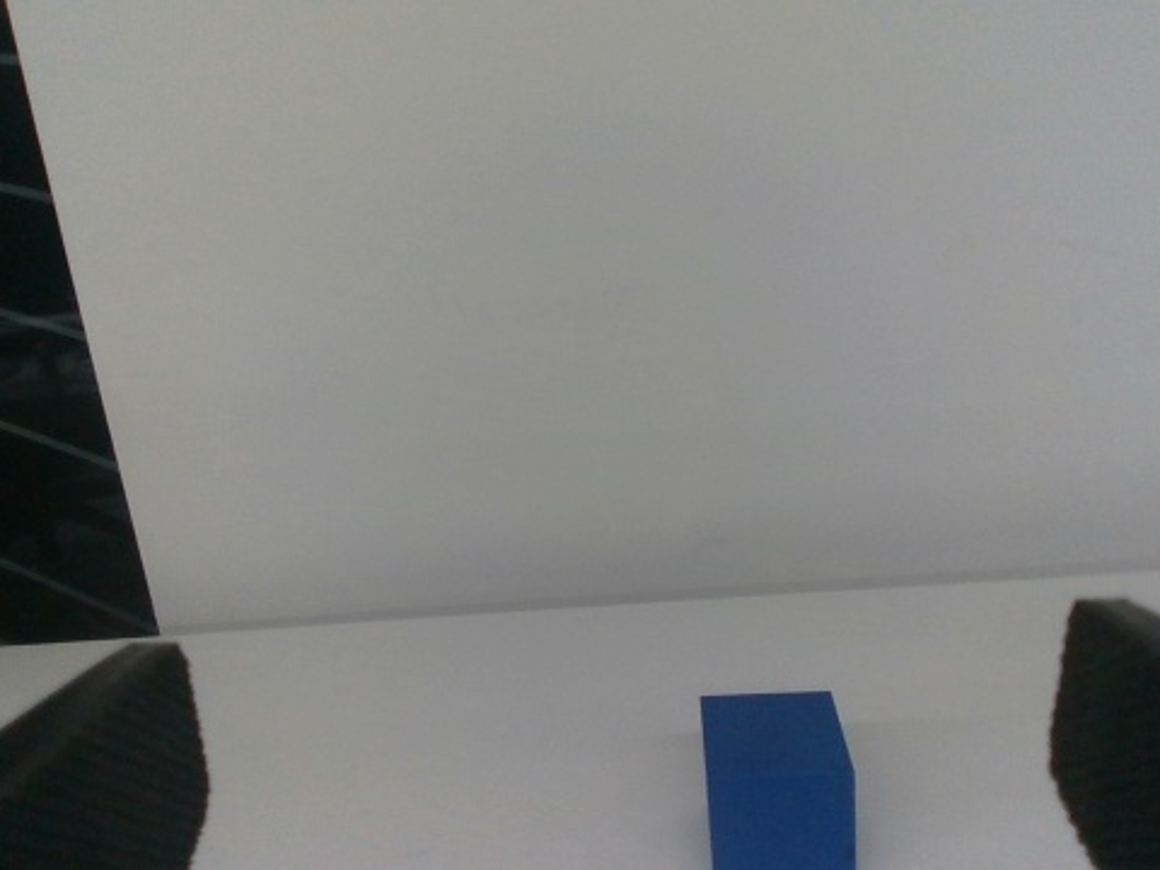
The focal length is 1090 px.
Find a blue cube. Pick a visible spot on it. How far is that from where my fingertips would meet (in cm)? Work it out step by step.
Where the fingertips would meet: at (618, 720), depth ≈ 11.9 cm
Blue cube: at (776, 774), depth ≈ 36.3 cm
Ahead = object depth - fingertip depth = 36.3 - 11.9 = 24.4 cm
Right of the fingertips ≈ 6.1 cm
Down from the fingertips ≈ 8.1 cm
Distance = sqrt(ahead^2 + right^2 + down^2) = sqrt(24.4^2 + 6.1^2 + 8.1^2) = 26.4 cm
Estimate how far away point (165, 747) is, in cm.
11.1
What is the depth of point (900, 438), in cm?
60.4
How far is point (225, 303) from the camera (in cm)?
58.0
